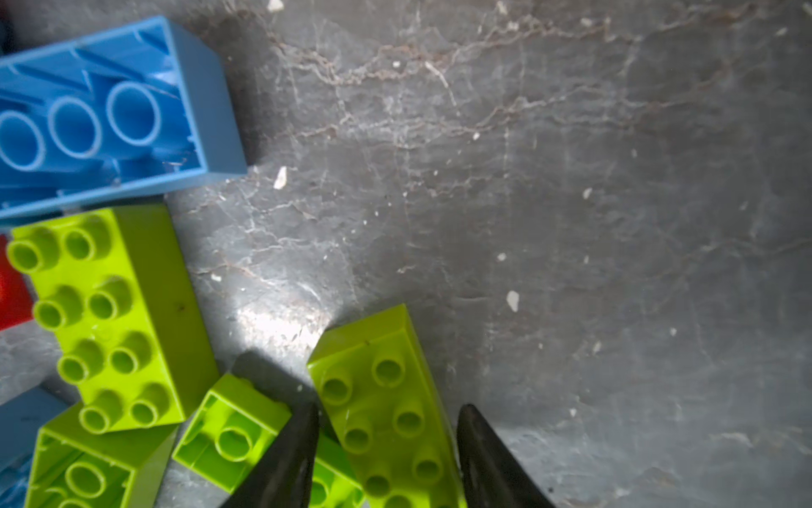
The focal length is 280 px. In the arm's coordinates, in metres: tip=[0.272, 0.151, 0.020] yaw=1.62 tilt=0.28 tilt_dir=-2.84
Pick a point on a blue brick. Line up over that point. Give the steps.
Blue brick: pixel (116, 115)
Spot straight below the gripper: (385, 416)
Offset right in the image ≈ -0.066 m
Offset up in the image ≈ 0.085 m
Image right, in the arm's axes = (cos(yaw), sin(yaw)) = (cos(1.62), sin(1.62)) = (-0.049, 0.999)
Image up, in the arm's axes = (-sin(yaw), cos(yaw)) = (-0.999, -0.049)
Move = offset right * image right + offset up * image up = -0.066 * (-0.049, 0.999) + 0.085 * (-0.999, -0.049) = (-0.082, -0.070) m
Target = tip + move = (0.272, 0.151) + (-0.082, -0.070) = (0.190, 0.081) m
Length of the move = sqrt((-0.082)^2 + (-0.070)^2) = 0.108 m
Already lined up (within 0.02 m)? 0.108 >= 0.02, so no
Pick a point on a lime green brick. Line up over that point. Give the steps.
Lime green brick: pixel (102, 260)
Spot straight below the gripper: (385, 416)
Offset right in the image ≈ -0.080 m
Offset up in the image ≈ 0.051 m
Image right, in the arm's axes = (cos(yaw), sin(yaw)) = (cos(1.62), sin(1.62)) = (-0.049, 0.999)
Image up, in the arm's axes = (-sin(yaw), cos(yaw)) = (-0.999, -0.049)
Move = offset right * image right + offset up * image up = -0.080 * (-0.049, 0.999) + 0.051 * (-0.999, -0.049) = (-0.047, -0.082) m
Target = tip + move = (0.272, 0.151) + (-0.047, -0.082) = (0.225, 0.069) m
Length of the move = sqrt((-0.047)^2 + (-0.082)^2) = 0.095 m
Already lined up (within 0.02 m)? 0.095 >= 0.02, so no
